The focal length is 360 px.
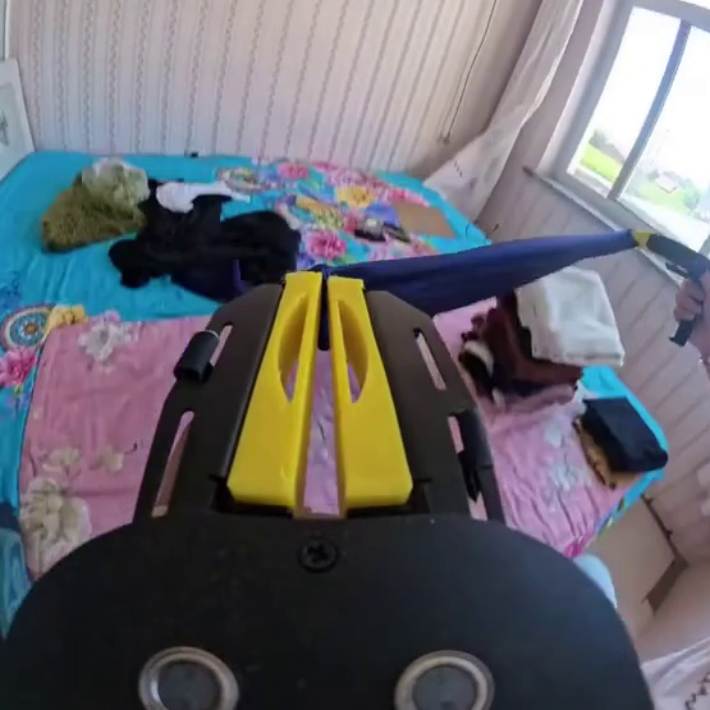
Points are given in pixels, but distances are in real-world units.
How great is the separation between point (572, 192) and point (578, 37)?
1.041m

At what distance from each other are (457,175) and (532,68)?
2.979 ft

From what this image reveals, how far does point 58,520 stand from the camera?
1.675ft

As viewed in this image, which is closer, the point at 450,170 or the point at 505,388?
the point at 505,388

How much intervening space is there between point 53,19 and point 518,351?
7.793 ft

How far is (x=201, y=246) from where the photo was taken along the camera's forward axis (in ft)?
3.599

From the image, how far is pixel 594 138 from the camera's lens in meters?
1.798

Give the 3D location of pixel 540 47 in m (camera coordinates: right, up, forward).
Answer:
(1.237, 1.831, 1.530)

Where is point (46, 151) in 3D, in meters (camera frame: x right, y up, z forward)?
(-1.630, 0.965, 1.231)

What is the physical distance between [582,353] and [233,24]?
6.667 feet

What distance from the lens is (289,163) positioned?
188.7cm

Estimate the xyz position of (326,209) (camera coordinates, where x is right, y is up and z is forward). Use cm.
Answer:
(-13.2, 68.7, 160.3)

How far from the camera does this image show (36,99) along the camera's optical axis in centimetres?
101.9

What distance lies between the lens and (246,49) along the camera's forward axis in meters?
1.318

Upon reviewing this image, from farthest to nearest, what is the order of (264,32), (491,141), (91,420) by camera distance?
(491,141), (264,32), (91,420)

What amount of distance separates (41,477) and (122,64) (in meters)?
1.804

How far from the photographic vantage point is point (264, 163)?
179.4cm

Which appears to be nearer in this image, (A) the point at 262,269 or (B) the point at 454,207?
(A) the point at 262,269

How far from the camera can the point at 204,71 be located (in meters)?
1.324

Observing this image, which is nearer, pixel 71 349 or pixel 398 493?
pixel 398 493

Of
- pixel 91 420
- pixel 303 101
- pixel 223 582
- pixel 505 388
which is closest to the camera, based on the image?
pixel 223 582

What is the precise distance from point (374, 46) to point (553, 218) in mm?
1575

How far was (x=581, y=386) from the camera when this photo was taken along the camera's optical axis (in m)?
1.226
